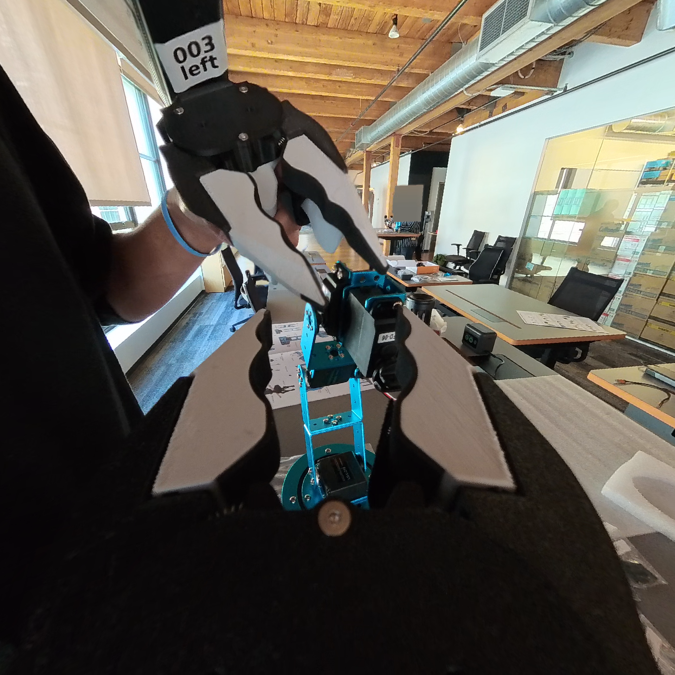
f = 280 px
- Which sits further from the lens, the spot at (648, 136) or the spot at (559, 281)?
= spot at (559, 281)
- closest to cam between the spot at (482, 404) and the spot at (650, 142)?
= spot at (482, 404)
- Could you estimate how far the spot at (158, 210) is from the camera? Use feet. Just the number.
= 0.8
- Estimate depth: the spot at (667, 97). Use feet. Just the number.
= 9.9
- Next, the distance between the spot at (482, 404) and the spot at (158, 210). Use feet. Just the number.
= 1.0
